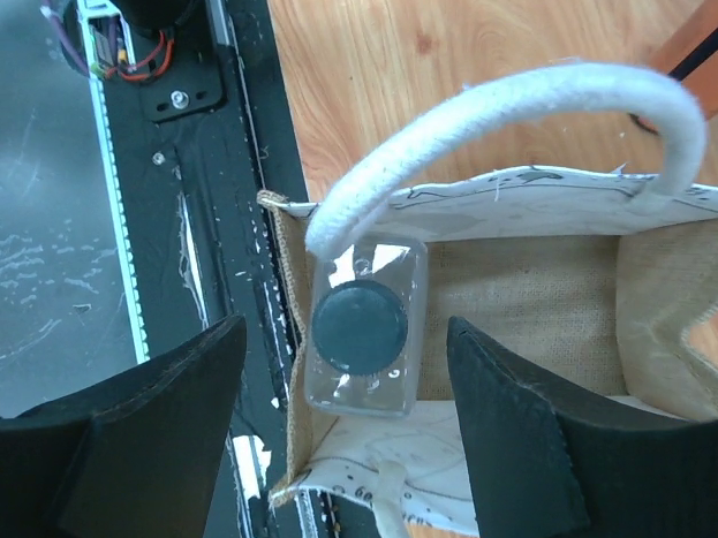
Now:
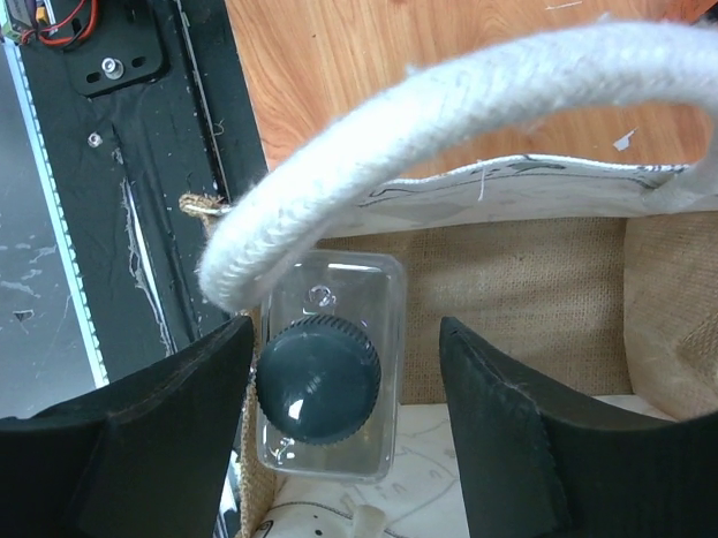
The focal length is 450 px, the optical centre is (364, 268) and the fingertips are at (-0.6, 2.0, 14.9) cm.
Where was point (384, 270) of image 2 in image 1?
[414, 249]
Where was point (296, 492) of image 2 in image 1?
[331, 448]
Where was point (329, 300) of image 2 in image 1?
[368, 270]
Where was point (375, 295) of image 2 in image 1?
[407, 267]
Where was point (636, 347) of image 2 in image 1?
[629, 348]
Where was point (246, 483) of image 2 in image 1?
[292, 427]
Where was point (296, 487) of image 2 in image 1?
[331, 443]
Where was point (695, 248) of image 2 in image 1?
[673, 253]
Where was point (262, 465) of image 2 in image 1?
[307, 406]
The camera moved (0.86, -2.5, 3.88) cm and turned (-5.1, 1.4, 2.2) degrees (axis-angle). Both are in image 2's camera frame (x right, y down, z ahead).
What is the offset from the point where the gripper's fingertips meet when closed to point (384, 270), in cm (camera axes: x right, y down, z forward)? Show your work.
In image 1: (414, 249)
Lens distortion: small
Corrected for the turn = (414, 249) rotated by (5.1, -1.4, -2.2) degrees = (402, 207)
Parallax in y = 207 − 270 = -63 px
Pixels from centre = 207 − 268 = -61 px
Depth = (focal length × move down − pixels from centre × move ahead) ÷ parallax = (450 × (-2.5) − (-61) × 3.88) ÷ (-63) = (-1125 − (-236.68)) ÷ (-63) = -888.32 ÷ (-63) = 14.1 cm
Right of the camera = (x − centre x) × depth ÷ focal length = (384 − 364) × 14.1 ÷ 450 = 0.6 cm
Down from the camera = (y − centre y) × depth ÷ focal length = (270 − 268) × 14.1 ÷ 450 = 0.1 cm
Offset = (right, down, depth) − fingertips = (0.6, 0.1, 14.1) − (-0.6, 2.0, 14.9) = (1.2, -1.9, -0.8) cm
Between the fingers? no
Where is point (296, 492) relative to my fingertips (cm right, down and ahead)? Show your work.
In image 1: (331, 448)
Lens distortion: small
Corrected for the turn = (331, 448) rotated by (5.1, -1.4, -2.2) degrees = (327, 405)
Parallax in y = 405 − 492 = -87 px
Pixels from centre = 405 − 268 = 137 px
Depth = (focal length × move down − pixels from centre × move ahead) ÷ parallax = (450 × (-2.5) − 137 × 3.88) ÷ (-87) = (-1125 − 531.56) ÷ (-87) = -1656.56 ÷ (-87) = 19.0 cm
Right of the camera = (x − centre x) × depth ÷ focal length = (296 − 364) × 19.0 ÷ 450 = -2.9 cm
Down from the camera = (y − centre y) × depth ÷ focal length = (492 − 268) × 19.0 ÷ 450 = 9.5 cm
Offset = (right, down, depth) − fingertips = (-2.9, 9.5, 19.0) − (-0.6, 2.0, 14.9) = (-2.3, 7.5, 4.1) cm
Between the fingers? no
